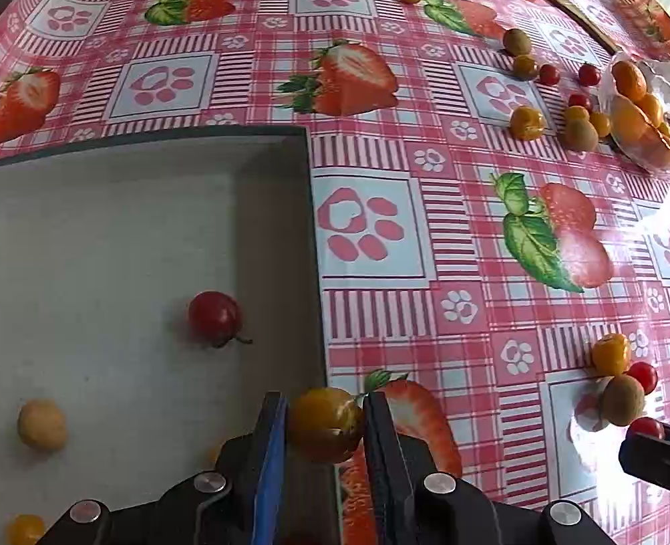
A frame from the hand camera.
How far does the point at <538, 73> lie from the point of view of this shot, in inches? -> About 11 in from the camera.
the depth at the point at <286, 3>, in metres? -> About 0.31 m from the camera.
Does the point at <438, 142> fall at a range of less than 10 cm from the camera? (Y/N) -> N
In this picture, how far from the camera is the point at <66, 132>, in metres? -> Estimated at 0.23 m.
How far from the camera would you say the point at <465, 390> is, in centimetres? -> Estimated at 18 cm.
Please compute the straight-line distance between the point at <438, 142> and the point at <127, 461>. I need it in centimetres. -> Looks like 25 cm.
